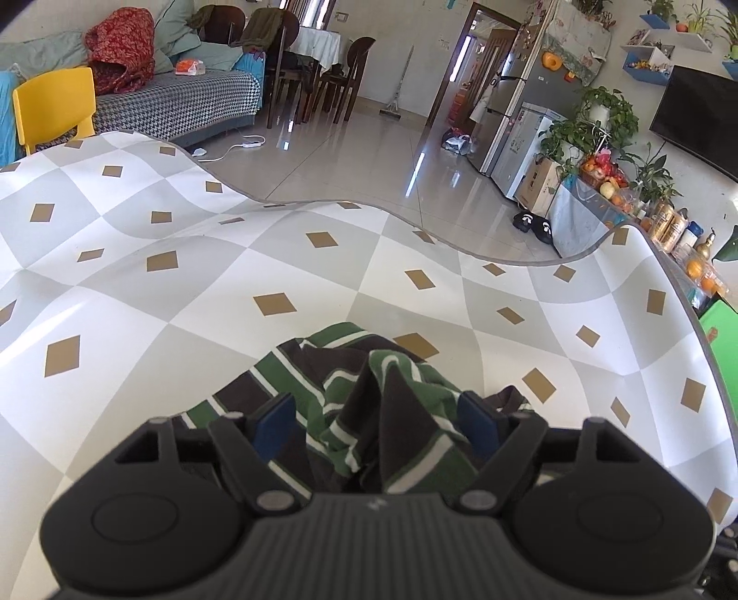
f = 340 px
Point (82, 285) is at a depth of 31.1 centimeters.
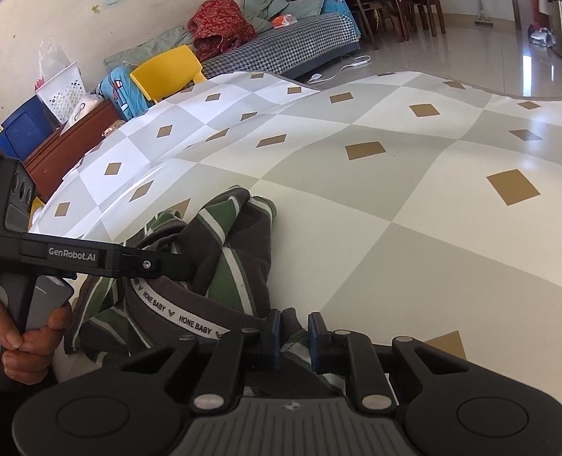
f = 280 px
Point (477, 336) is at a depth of 13.2 centimeters.
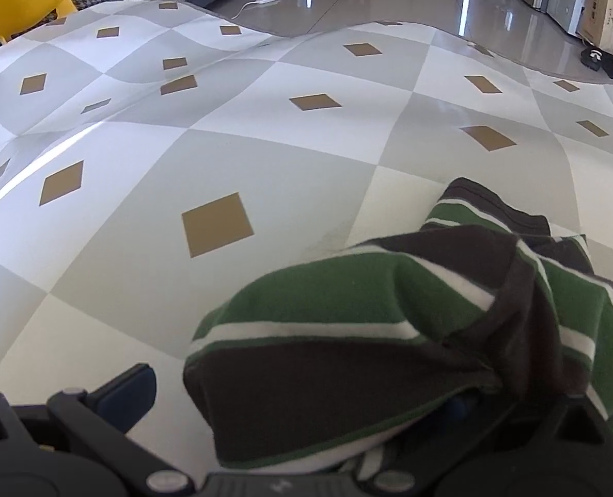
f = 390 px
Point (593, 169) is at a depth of 30.1 centimeters.
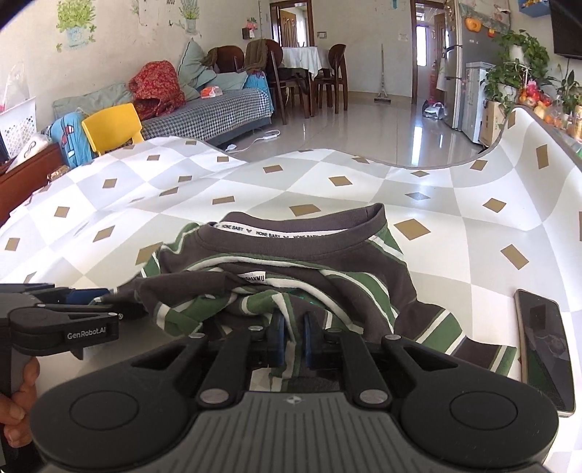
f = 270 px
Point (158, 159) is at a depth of 82.8 centimeters.
